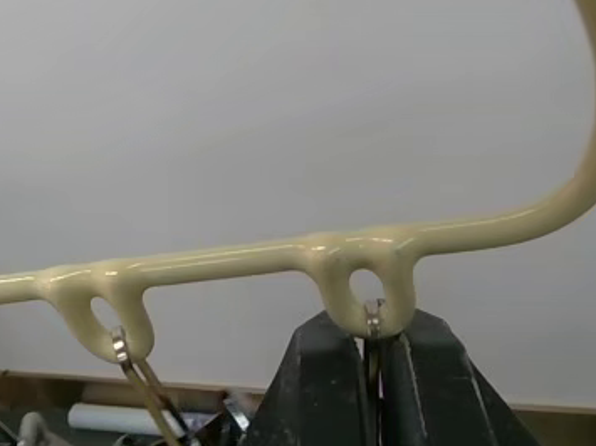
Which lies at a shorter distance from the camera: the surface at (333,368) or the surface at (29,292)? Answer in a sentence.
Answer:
Weighing the surface at (333,368) against the surface at (29,292) for camera distance, the nearer is the surface at (333,368).
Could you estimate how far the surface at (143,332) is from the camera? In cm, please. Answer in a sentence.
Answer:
The distance between the lens and the surface at (143,332) is 10.0 cm.
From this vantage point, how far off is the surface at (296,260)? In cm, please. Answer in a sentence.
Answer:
The camera is separated from the surface at (296,260) by 8.9 cm.
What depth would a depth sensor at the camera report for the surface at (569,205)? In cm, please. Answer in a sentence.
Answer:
The surface at (569,205) appears at a camera distance of 7.9 cm.
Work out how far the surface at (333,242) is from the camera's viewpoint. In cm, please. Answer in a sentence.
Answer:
In camera coordinates, the surface at (333,242) has a depth of 8.7 cm.
